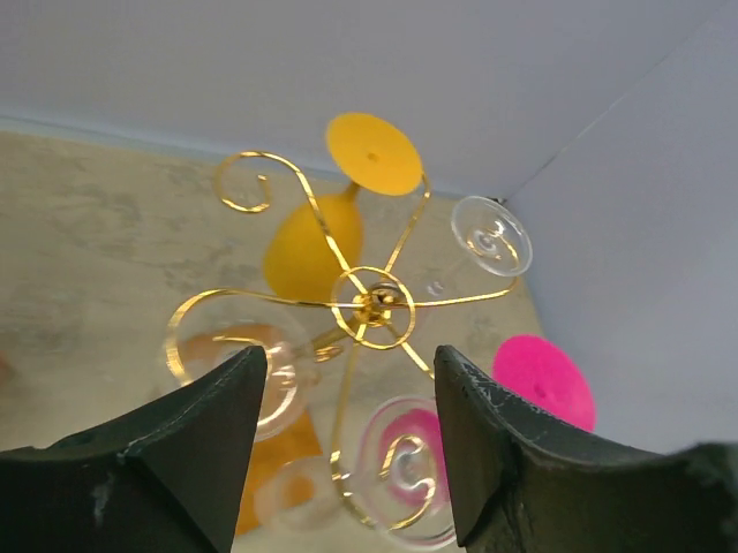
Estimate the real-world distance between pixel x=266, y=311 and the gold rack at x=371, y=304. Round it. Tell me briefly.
Somewhere around 3 inches.
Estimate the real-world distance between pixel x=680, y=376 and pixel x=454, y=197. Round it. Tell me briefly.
Somewhere around 19 inches.
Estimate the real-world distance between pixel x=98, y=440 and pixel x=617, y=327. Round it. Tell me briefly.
Somewhere around 32 inches.
